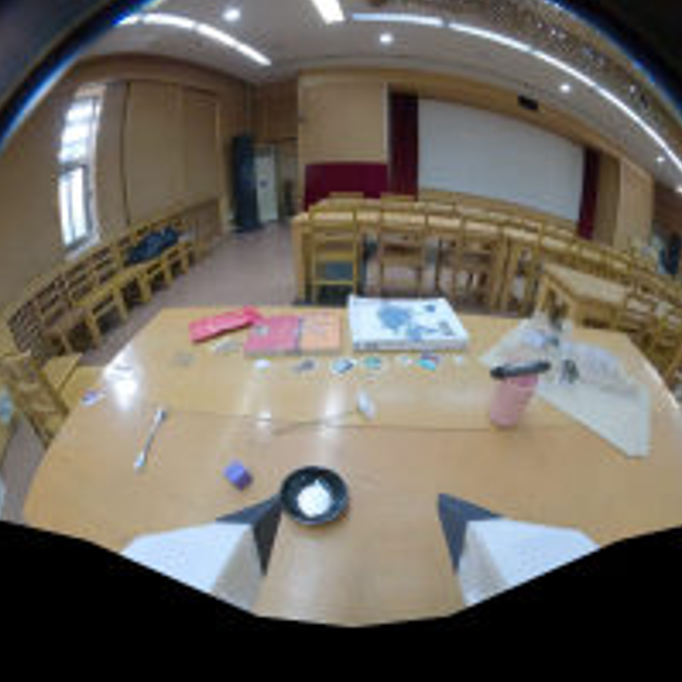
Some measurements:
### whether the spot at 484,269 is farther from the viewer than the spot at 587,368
Yes.

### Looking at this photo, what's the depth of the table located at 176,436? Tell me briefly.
Maybe 1.5 ft.

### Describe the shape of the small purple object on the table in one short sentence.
It is shaped like a cube.

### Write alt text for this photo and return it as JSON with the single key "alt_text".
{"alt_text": "Fisheye view from a gripper over a wooden table with assorted small items, in a room with rows of wooden chairs and a large white screen."}

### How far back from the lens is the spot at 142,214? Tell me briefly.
Its depth is about 10.0 ft.

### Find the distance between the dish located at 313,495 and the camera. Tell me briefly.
The camera is 1.2 ft from the dish located at 313,495.

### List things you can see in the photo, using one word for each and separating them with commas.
table, chairs, bowl, cup, cube, screen, window, lights

